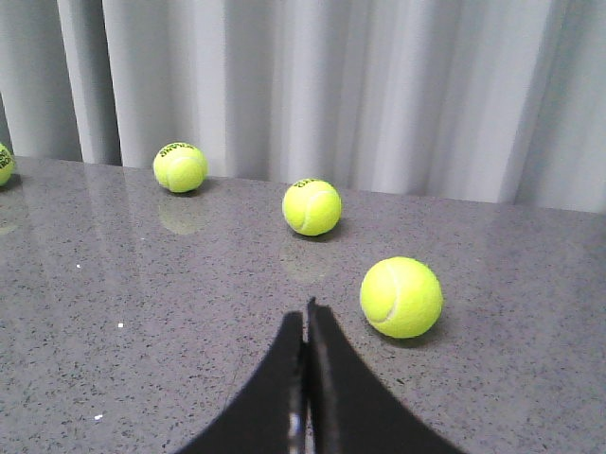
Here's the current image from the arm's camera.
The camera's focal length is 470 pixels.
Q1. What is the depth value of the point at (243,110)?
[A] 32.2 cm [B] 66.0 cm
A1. B

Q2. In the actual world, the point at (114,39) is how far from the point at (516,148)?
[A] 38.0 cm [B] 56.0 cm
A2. B

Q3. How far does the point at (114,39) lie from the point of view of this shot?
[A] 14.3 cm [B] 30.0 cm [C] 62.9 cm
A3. C

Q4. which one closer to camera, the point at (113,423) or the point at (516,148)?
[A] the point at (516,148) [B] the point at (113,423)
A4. B

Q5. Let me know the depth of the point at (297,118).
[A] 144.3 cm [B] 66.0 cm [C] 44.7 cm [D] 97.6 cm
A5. B

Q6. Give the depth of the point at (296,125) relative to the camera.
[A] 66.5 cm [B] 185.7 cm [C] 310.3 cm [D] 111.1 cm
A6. A

